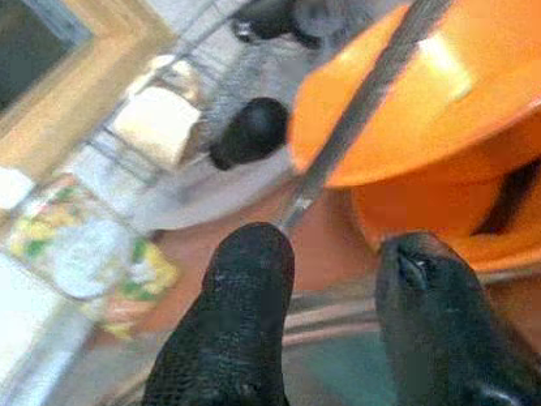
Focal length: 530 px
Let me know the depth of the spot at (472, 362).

6.4cm

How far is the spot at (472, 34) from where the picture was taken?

30.3cm

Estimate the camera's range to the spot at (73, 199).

40.0cm

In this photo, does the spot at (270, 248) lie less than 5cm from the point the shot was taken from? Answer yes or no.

no

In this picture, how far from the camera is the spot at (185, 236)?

48.6cm

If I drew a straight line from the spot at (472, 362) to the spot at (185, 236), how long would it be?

43.4cm

